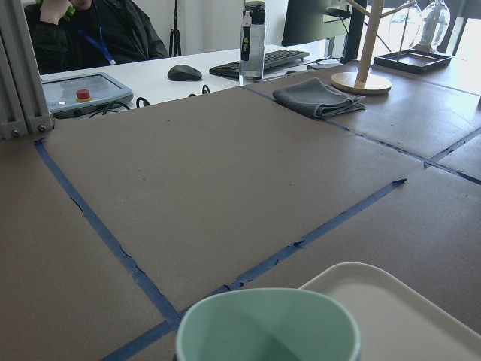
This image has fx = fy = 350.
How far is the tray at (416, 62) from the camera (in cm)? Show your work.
Physical size ~ 17.6 cm
Edge pixels: (381, 55), (444, 66)
Size in pixels = sqrt((444 - 381)**2 + (66 - 55)**2) = 64 px
Depth = focal length * physical size / size in pixels = 350 * 17.6 / 64 = 96.3 cm
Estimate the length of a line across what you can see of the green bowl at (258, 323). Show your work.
Physical size ~ 7.7 cm
Edge pixels: (180, 324), (356, 324)
Size in pixels = 356 - 180 = 176 px
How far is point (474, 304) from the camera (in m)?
0.27
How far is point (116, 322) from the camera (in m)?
0.24
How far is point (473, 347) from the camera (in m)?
0.23
